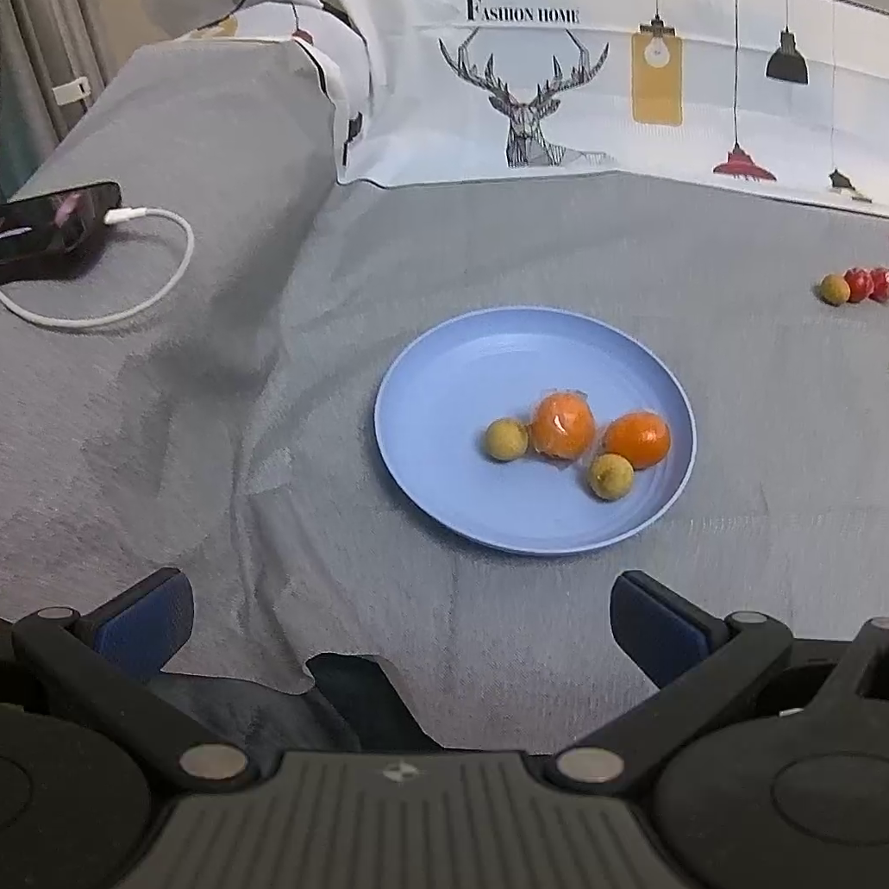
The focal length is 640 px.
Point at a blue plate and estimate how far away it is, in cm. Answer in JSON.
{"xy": [468, 363], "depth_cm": 43.7}
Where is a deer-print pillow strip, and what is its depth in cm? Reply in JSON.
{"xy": [597, 87], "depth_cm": 63.8}
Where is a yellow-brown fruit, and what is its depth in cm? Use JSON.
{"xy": [835, 290], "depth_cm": 46.3}
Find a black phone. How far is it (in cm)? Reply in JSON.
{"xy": [3, 238], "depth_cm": 29.4}
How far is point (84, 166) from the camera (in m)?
0.351
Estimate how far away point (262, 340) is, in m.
0.431
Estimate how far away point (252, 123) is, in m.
0.430
